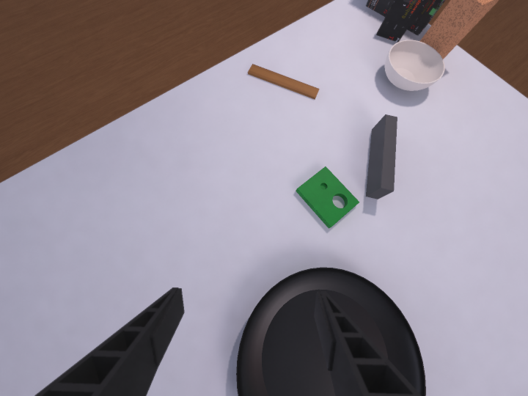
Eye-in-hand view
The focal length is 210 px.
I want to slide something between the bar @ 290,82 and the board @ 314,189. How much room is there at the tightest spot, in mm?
131
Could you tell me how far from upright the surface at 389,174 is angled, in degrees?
90
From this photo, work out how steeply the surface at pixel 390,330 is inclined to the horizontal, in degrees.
26
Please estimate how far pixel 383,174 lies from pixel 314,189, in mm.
93
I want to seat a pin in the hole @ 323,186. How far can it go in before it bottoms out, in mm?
4
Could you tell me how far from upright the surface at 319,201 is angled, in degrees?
90
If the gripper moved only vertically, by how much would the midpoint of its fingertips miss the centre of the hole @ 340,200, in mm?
163
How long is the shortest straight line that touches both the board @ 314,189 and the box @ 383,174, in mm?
19
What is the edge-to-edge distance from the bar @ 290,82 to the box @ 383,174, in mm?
108
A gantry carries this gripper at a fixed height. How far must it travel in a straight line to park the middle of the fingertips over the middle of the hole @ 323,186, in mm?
163
